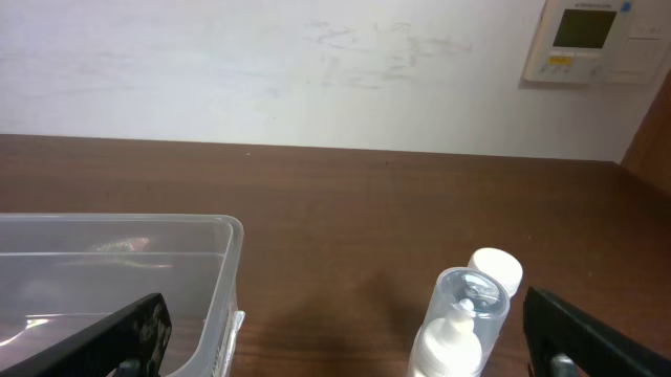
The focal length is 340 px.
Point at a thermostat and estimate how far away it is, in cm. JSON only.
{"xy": [583, 26], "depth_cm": 51.8}
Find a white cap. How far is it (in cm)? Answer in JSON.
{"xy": [493, 261], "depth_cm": 20.8}
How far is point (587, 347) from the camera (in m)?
0.066
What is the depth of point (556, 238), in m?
0.419
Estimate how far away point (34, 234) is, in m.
0.243
